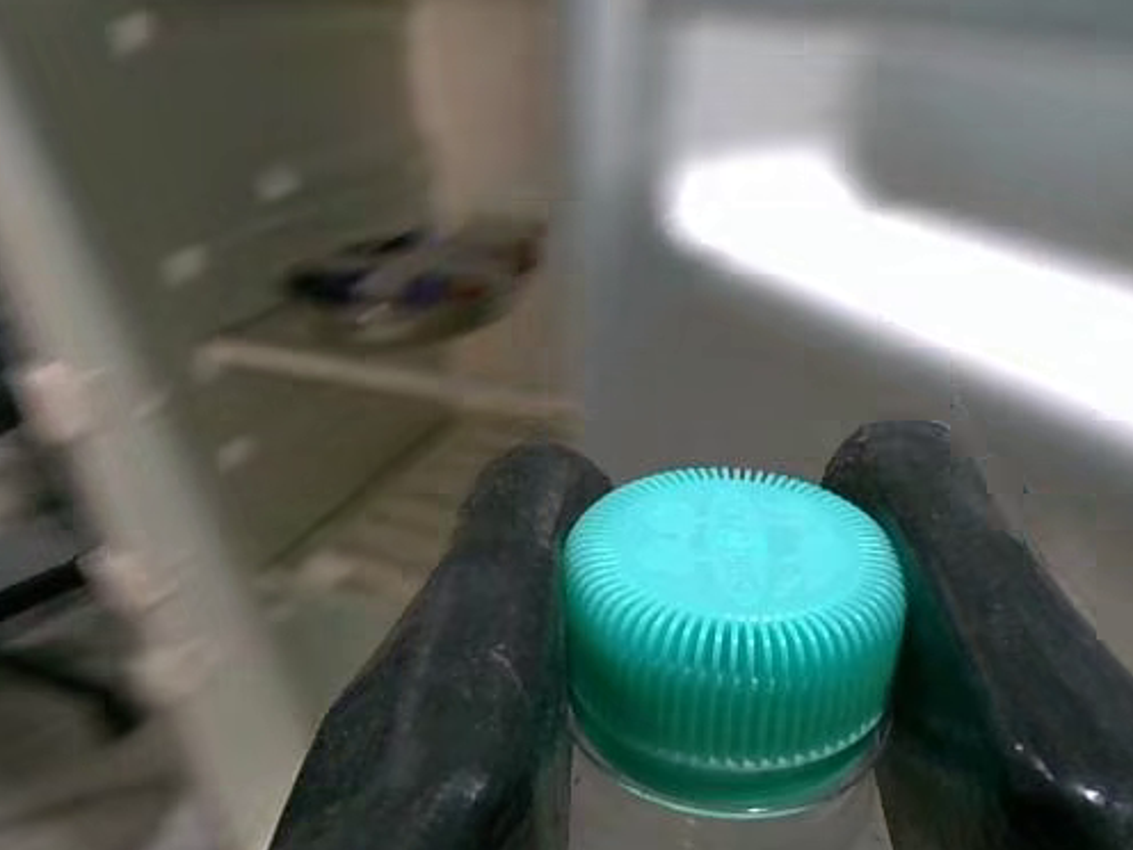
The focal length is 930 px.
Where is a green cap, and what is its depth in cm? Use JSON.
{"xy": [736, 599], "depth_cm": 7.1}
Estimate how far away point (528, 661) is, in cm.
6.5
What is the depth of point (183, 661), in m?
0.618
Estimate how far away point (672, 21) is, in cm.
15.1
